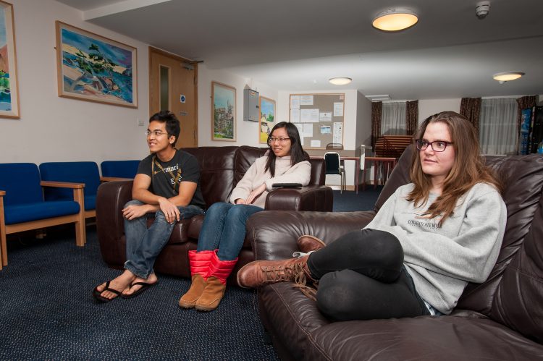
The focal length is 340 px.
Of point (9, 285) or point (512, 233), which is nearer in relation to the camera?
point (512, 233)

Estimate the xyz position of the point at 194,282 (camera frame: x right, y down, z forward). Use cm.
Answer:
(-43, 58, 190)

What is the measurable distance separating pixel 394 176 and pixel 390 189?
0.28ft

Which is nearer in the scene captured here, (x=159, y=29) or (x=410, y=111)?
(x=159, y=29)

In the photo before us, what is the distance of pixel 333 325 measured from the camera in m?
0.91

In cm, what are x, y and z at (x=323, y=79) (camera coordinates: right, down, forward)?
(111, -214, 715)

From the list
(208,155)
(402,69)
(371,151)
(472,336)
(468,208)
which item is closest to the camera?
(472,336)

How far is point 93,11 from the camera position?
12.2 feet

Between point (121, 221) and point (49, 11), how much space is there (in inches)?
106

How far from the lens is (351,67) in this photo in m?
6.09

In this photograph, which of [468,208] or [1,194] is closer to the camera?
[468,208]

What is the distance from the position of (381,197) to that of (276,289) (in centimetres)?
81

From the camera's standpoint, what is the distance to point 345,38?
14.2 feet

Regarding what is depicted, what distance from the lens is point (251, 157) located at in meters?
2.73

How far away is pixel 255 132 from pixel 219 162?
480 centimetres

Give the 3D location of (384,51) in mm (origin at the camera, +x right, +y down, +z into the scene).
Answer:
(1648, -1885, 4898)

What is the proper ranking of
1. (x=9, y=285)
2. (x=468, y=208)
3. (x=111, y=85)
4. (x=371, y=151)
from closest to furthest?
1. (x=468, y=208)
2. (x=9, y=285)
3. (x=111, y=85)
4. (x=371, y=151)

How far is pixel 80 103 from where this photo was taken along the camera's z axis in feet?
12.5

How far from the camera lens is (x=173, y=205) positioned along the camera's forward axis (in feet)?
6.72

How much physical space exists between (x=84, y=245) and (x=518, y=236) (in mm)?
3181

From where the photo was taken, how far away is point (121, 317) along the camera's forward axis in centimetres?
171

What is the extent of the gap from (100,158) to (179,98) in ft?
5.40

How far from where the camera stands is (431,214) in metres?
1.20
